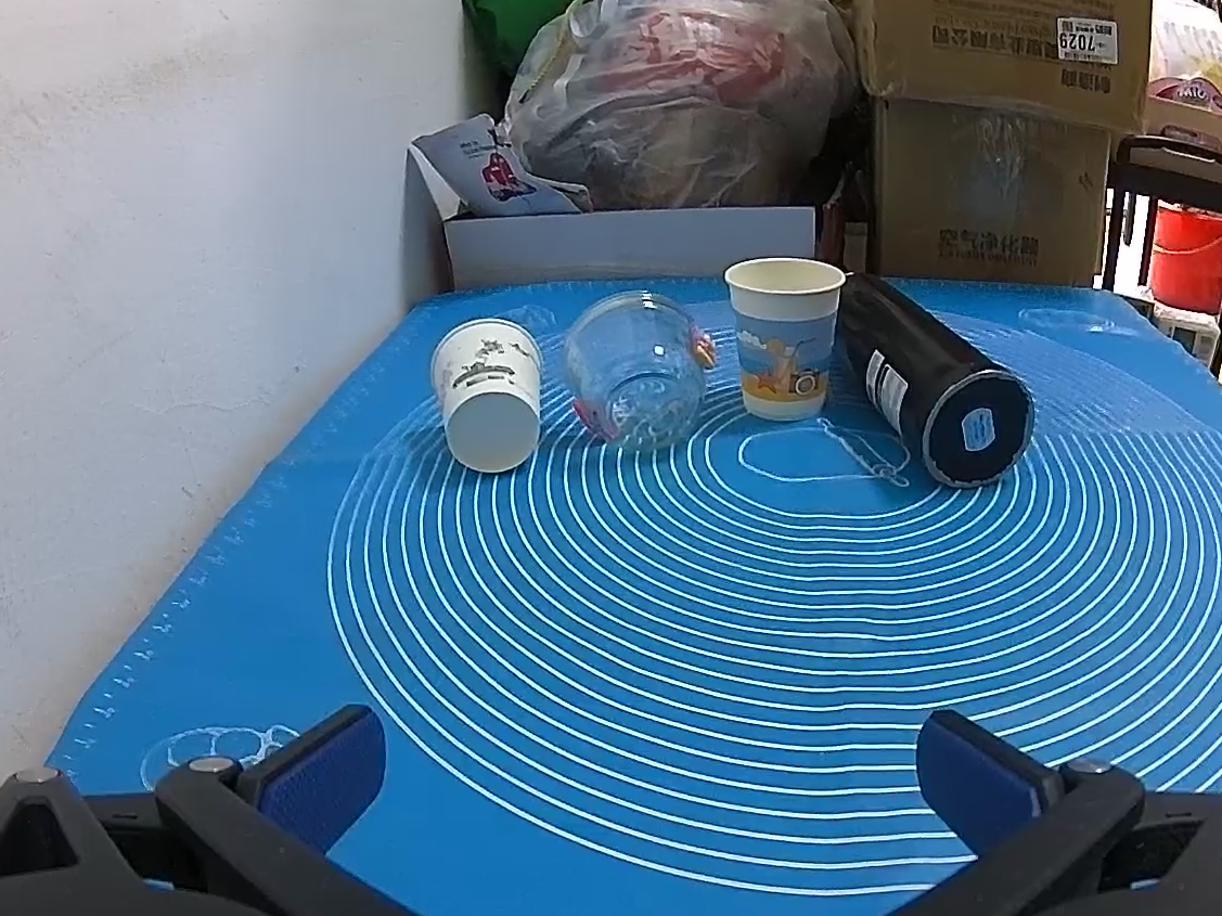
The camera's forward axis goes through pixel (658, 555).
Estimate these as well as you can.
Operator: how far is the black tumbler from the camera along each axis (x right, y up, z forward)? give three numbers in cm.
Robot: (14.0, 7.4, 38.3)
